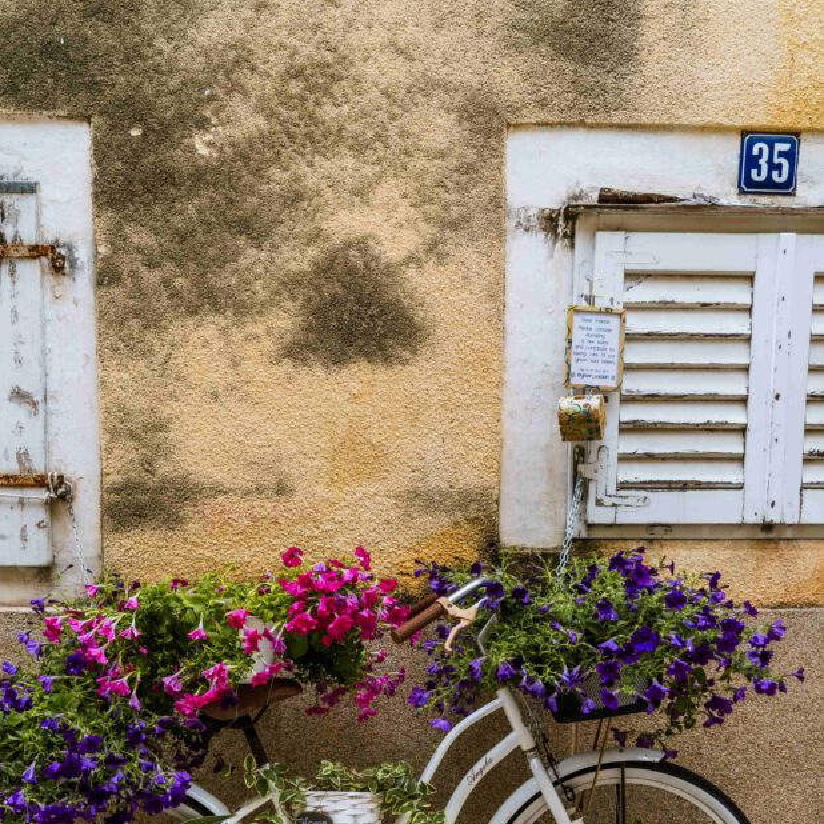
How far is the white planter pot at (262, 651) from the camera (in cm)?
320.7
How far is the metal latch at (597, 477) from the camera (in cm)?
378.9
